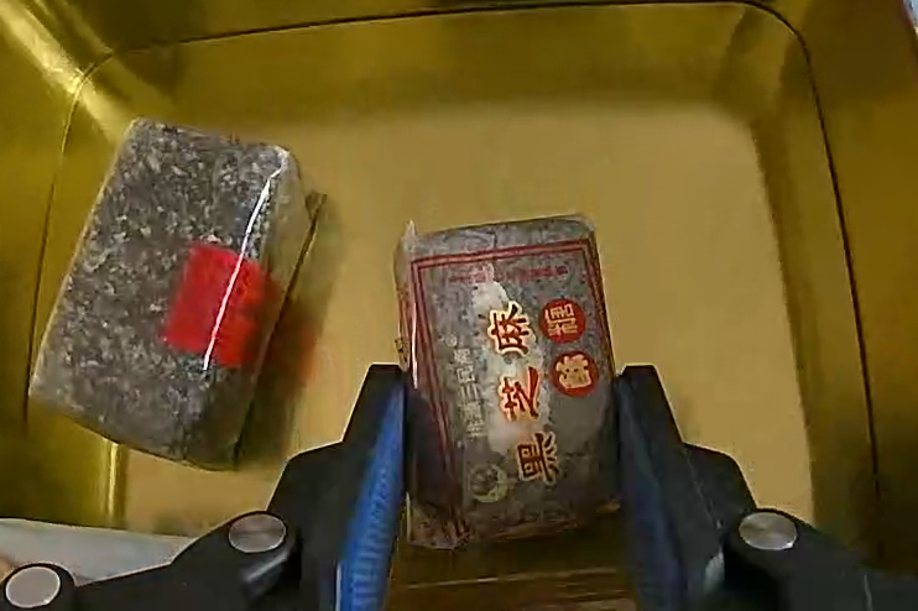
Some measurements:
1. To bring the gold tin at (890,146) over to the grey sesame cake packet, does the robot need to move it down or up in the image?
down
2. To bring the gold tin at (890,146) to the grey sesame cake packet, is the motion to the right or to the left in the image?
left
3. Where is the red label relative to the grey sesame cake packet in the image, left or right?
left
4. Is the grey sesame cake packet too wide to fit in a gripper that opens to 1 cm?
yes
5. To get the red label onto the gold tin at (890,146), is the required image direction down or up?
up
